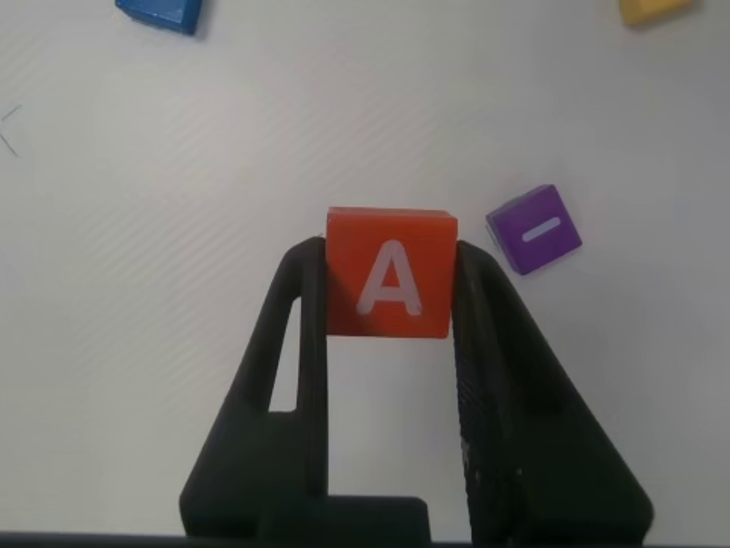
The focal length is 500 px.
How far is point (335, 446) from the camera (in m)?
0.241
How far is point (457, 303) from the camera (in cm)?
11.1
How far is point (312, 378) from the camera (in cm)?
8.3
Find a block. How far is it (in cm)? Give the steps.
Location: (390, 248)
Edge pixels: (388, 335), (392, 210)
Apparent span = √((392 - 388)² + (335 - 210)²) = 125 px
Real span ≈ 3.0 cm
Depth = focal length × real span / apparent span = 500 × 3.0 / 125 = 12.0 cm
